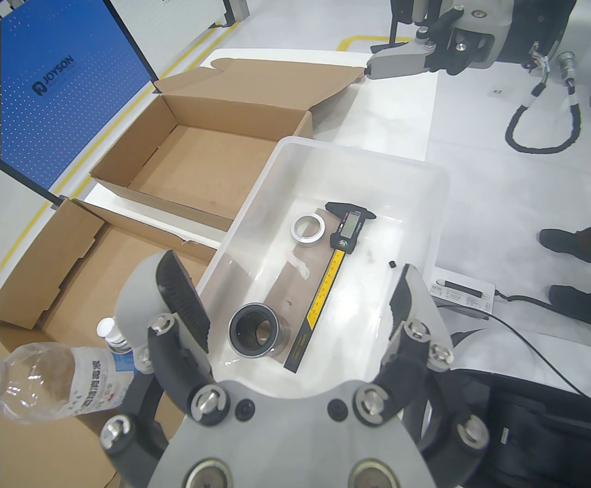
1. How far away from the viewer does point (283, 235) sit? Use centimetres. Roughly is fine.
33 cm
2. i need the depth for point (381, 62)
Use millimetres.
175 mm
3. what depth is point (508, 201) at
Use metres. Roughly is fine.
1.03 m
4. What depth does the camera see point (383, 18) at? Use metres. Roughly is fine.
1.99 m
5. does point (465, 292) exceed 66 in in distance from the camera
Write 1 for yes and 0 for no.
0
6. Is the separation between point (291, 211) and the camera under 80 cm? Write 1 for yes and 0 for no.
1
